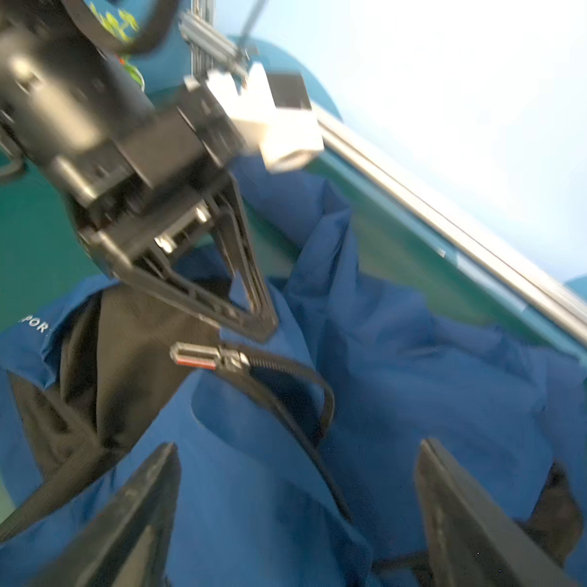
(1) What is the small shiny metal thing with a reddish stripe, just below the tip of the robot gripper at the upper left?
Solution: It is the pull of a zipper.
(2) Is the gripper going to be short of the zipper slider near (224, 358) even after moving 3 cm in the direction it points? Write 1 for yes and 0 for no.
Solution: 1
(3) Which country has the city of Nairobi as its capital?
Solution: Kenya
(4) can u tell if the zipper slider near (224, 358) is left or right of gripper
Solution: left
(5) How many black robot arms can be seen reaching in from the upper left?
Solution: One
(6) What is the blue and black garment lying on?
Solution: A green surface
